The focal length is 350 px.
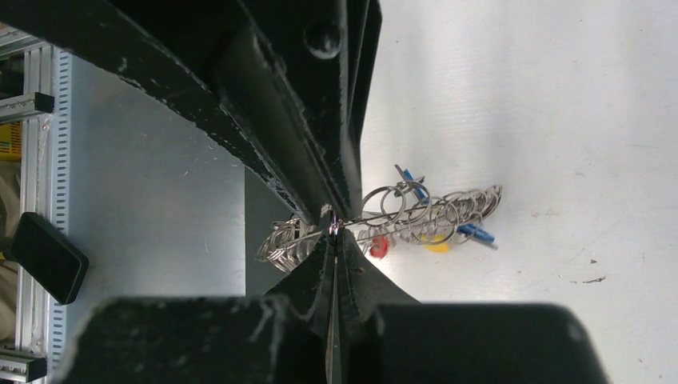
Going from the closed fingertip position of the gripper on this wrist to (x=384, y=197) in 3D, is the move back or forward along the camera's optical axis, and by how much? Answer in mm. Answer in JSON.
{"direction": "forward", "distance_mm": 218}

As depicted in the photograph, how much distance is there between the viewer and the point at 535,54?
32.5 centimetres

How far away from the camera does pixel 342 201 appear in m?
0.13

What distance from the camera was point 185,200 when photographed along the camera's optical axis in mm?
462

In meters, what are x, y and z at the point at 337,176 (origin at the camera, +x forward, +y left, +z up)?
(0.117, 0.001, 0.006)

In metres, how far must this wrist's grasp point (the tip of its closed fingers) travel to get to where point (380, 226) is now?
0.22

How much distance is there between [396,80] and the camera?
0.37 m

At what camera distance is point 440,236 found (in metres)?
0.35

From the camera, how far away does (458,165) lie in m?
0.34

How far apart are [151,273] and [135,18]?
19.16 inches

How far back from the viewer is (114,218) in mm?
505

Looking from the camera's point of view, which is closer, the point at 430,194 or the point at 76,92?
the point at 430,194

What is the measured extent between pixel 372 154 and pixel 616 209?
22.6cm

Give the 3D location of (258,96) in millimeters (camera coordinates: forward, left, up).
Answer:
(91, 21, 26)

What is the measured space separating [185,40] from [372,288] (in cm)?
7.1

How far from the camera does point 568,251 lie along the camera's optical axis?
308 mm

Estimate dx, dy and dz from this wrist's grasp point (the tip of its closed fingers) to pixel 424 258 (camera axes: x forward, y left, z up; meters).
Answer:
(0.201, -0.087, -0.046)

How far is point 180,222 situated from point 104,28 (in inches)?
17.12

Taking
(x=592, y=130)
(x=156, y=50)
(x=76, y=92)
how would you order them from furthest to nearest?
(x=76, y=92)
(x=592, y=130)
(x=156, y=50)

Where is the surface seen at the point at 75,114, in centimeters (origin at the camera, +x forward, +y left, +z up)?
(54.6, 42.2, 13.0)

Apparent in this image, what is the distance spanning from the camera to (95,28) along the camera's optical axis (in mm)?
68

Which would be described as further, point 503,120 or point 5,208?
point 5,208

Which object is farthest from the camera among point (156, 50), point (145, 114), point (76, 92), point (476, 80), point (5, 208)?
point (5, 208)

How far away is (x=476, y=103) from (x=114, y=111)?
507 millimetres

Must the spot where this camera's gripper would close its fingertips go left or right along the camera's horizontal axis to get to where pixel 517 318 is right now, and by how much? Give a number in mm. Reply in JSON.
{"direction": "right", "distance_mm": 18}

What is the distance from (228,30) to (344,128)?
0.136ft
